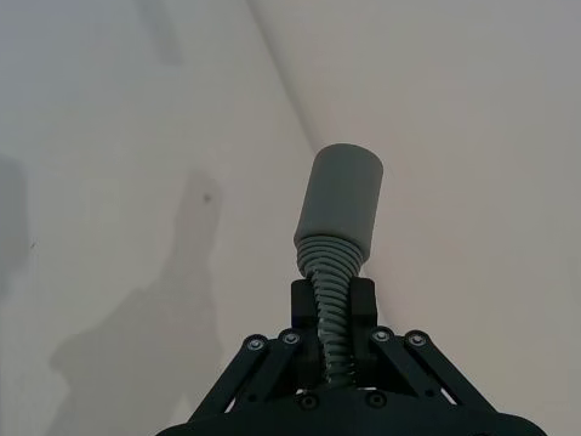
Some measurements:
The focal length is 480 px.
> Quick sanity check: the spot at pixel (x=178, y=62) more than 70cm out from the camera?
nope
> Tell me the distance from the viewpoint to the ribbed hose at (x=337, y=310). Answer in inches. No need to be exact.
Roughly 6in.
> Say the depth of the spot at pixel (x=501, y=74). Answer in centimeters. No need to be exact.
The spot at pixel (x=501, y=74) sits about 36cm away.
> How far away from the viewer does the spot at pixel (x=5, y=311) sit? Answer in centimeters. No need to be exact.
About 18cm from the camera.
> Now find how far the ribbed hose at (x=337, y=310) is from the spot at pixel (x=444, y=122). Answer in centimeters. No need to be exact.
The distance is about 29cm.
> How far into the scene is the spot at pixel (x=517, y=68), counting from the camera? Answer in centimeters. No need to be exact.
It's about 36cm away.
